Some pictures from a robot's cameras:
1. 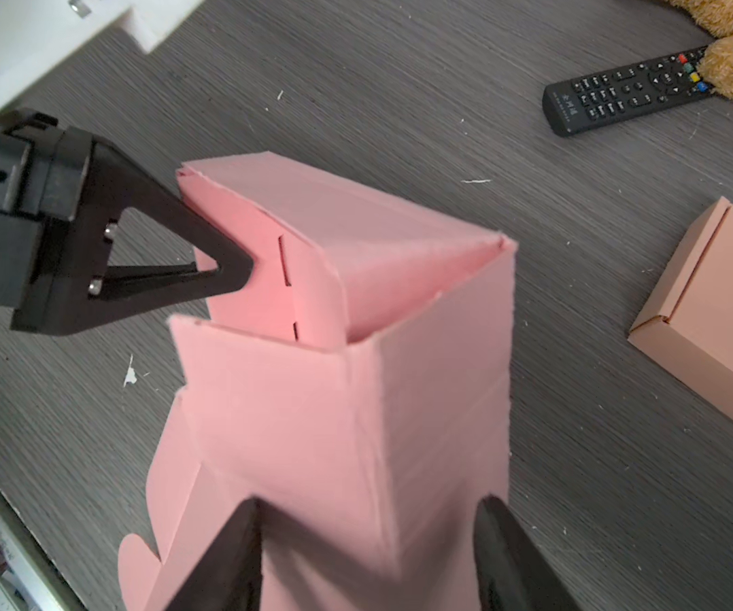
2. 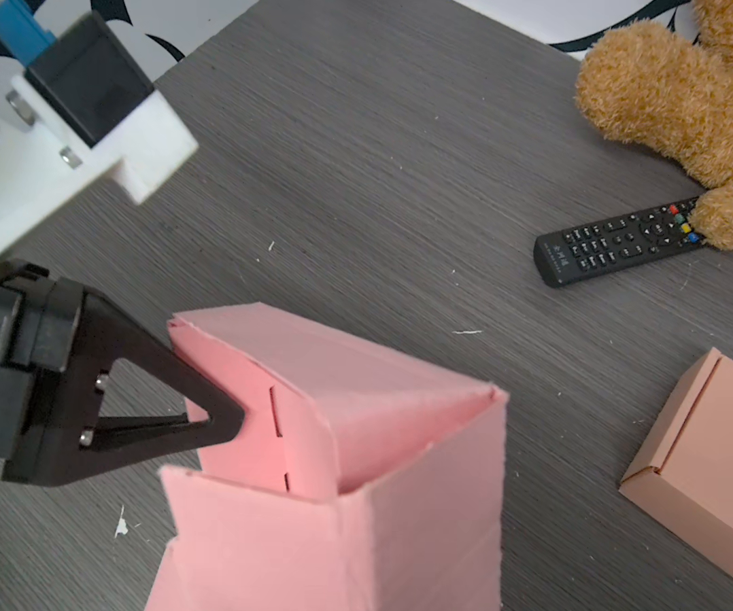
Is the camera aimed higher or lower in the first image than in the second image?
Lower.

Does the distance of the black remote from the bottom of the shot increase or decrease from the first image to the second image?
Decrease.

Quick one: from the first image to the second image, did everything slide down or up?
Down.

